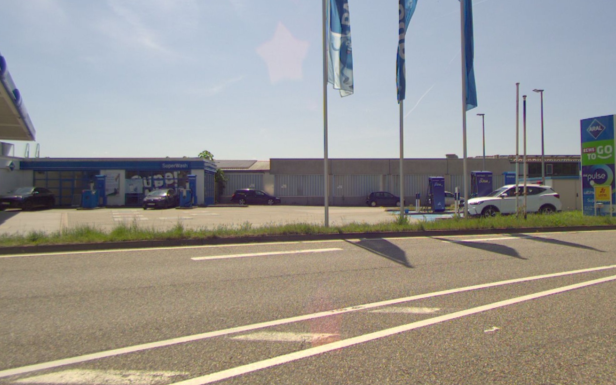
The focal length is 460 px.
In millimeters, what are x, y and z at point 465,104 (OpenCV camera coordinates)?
(5229, -2805, 15157)

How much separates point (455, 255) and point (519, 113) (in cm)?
953

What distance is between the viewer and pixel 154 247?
8805mm

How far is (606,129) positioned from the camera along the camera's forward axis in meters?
16.8

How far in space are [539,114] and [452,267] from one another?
1951 cm

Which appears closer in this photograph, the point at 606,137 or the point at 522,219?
the point at 522,219

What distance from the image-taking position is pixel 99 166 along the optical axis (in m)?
38.4

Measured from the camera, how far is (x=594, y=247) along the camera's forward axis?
963cm

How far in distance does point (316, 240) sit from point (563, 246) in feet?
17.1

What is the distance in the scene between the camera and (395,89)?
45.0 ft

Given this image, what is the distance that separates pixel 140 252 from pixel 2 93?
15.6m

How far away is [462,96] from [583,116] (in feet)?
20.7

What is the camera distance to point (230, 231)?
1019 centimetres

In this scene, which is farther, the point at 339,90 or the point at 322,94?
the point at 339,90

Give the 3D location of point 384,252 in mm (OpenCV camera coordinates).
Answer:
(1419, 1065, 8586)

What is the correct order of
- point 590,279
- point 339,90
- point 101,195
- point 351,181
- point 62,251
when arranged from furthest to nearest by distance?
point 351,181
point 101,195
point 339,90
point 62,251
point 590,279

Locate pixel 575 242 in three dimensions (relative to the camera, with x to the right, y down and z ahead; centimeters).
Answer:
(602, 108, 1027)

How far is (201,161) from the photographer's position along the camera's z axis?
38.4 metres

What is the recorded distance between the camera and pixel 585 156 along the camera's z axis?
17.5m

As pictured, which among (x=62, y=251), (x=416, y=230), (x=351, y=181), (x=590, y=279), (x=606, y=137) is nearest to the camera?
(x=590, y=279)

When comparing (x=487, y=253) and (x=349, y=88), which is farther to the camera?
(x=349, y=88)

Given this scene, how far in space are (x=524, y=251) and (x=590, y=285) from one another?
8.36ft

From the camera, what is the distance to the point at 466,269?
717 centimetres
